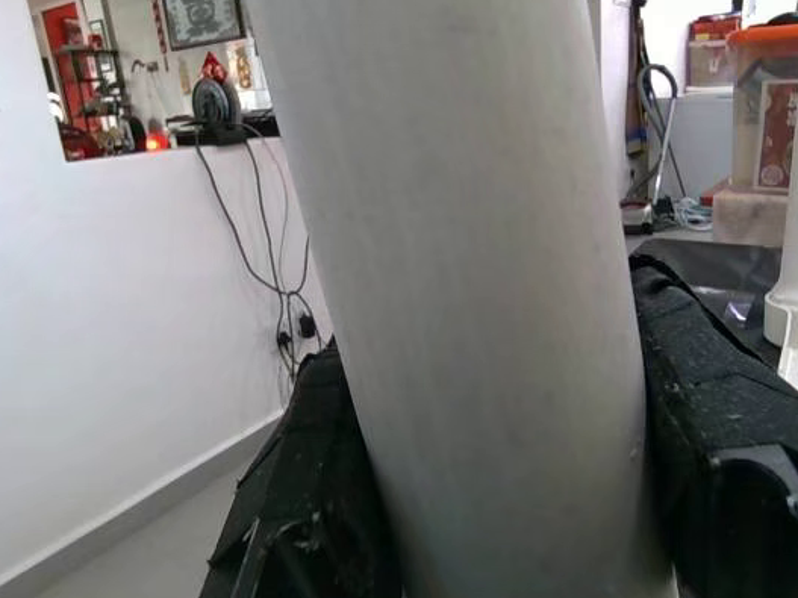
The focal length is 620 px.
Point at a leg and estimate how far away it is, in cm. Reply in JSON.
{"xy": [462, 197], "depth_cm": 5.5}
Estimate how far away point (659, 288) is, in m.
0.080
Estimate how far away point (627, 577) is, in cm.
6.6
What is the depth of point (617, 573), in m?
0.065
